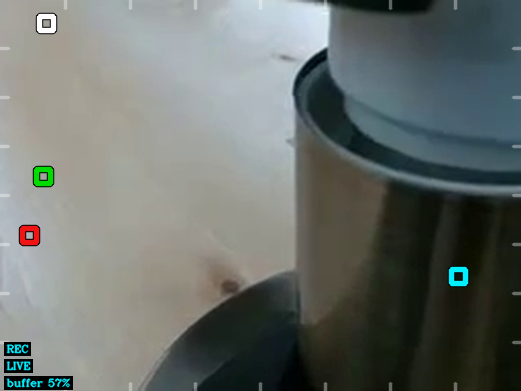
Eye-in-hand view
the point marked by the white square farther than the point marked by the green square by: 0.101 m.
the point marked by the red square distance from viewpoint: 0.184 m.
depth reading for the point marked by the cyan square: 0.061 m.
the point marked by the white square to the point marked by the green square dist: 0.126 m.
